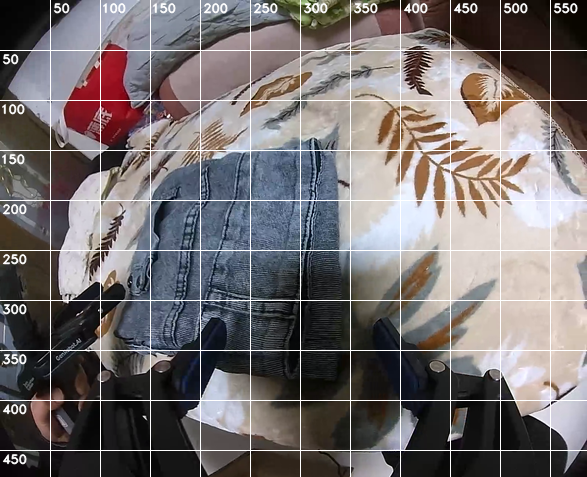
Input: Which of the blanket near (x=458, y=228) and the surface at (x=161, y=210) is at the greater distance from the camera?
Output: The surface at (x=161, y=210)
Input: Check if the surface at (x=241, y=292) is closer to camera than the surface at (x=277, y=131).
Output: Yes
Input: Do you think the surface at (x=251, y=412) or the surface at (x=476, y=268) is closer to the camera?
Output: The surface at (x=476, y=268)
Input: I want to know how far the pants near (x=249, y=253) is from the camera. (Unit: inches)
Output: 6.2 inches
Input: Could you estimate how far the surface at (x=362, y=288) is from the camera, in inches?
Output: 5.7 inches
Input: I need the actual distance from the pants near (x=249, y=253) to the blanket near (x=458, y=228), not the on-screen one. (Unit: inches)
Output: 6.0 inches
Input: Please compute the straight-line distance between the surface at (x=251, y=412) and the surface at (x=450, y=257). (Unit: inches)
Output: 7.4 inches
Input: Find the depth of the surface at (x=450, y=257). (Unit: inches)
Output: 5.0 inches
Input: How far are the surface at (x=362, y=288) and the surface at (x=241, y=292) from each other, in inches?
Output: 3.2 inches
